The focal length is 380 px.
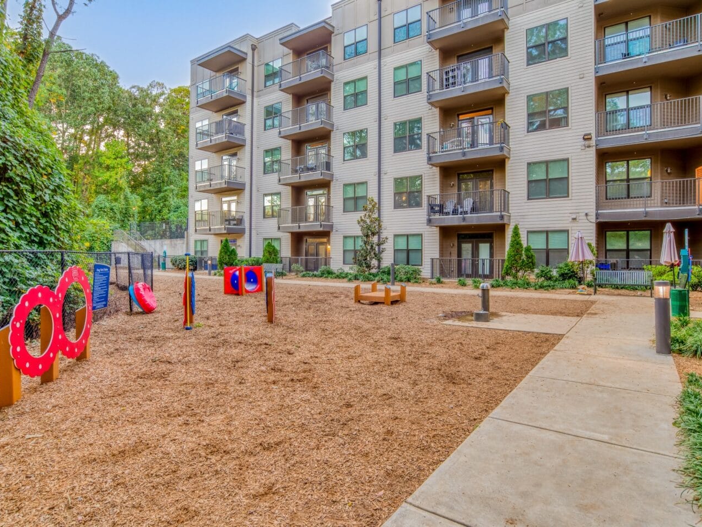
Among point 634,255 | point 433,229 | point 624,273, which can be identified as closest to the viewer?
point 624,273

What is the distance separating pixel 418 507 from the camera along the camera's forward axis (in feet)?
7.20

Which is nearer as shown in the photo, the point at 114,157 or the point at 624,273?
the point at 624,273

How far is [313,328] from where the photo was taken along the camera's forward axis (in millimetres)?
7641

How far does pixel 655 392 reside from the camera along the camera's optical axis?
12.8 feet

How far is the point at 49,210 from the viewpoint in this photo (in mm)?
7059

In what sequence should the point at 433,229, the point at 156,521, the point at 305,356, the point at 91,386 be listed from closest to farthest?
the point at 156,521, the point at 91,386, the point at 305,356, the point at 433,229

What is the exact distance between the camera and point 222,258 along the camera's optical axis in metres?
25.0

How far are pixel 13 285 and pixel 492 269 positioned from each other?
56.4 feet

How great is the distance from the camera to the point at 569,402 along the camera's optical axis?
3713 millimetres

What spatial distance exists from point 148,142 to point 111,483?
44.6 m

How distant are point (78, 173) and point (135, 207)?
5.80 meters

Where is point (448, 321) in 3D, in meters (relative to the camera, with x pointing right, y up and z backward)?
(2.10, -1.25, -8.17)

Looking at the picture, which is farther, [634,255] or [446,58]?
[446,58]

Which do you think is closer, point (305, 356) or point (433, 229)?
point (305, 356)

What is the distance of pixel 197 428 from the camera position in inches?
131

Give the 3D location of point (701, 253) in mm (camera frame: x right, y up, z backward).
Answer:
(14617, 423, -15621)

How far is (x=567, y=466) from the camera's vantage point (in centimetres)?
257

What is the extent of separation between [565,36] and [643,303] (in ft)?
42.2

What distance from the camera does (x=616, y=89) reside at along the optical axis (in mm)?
16547

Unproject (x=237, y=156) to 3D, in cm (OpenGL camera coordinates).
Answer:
(-828, 777, -2781)

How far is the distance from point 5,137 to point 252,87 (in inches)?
913

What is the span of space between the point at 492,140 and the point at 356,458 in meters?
17.9
